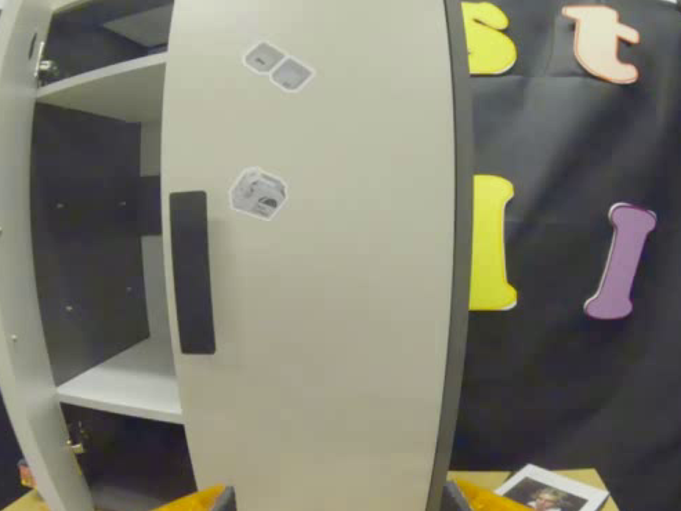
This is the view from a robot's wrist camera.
the point at (144, 216) or the photo card at (546, 496) farther away = The point at (144, 216)
the point at (36, 507) range from camera = 58.2 centimeters
depth at the point at (608, 271) = 81.7 centimeters
the point at (398, 253) observed depth = 36.4 centimeters
